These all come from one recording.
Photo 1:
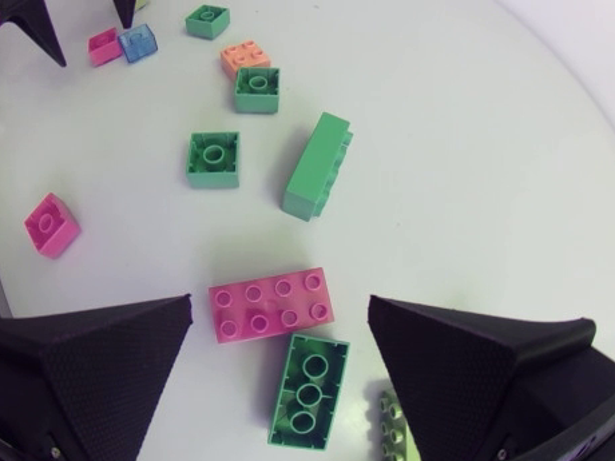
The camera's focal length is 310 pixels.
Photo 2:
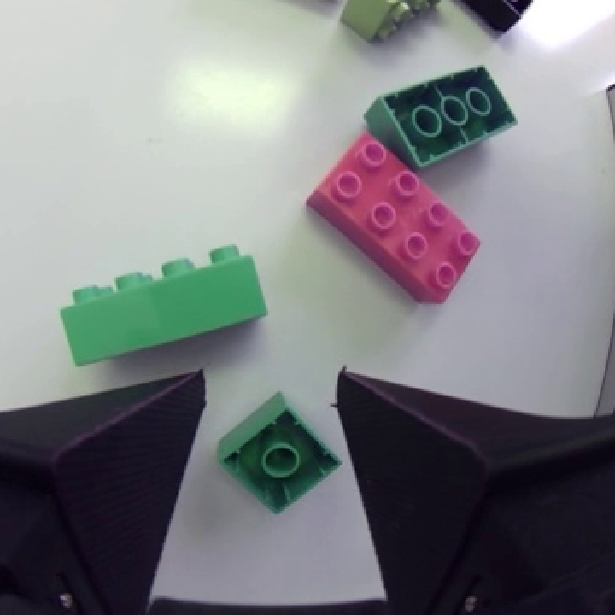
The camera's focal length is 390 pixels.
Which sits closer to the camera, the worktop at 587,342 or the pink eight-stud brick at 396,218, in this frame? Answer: the pink eight-stud brick
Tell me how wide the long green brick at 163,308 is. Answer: 2.0cm
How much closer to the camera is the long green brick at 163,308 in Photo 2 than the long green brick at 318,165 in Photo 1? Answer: 6.0cm
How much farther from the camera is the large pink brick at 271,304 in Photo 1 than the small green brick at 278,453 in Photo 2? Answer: 2.7cm
